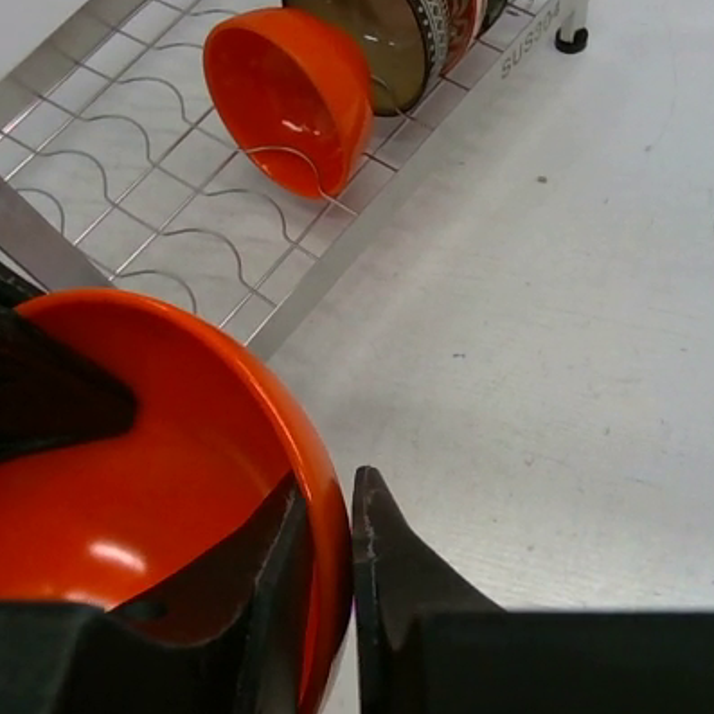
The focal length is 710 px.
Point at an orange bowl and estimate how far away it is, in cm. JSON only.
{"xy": [294, 99], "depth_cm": 42.8}
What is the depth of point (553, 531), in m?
0.380
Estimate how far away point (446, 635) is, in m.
0.034
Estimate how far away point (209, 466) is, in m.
0.175
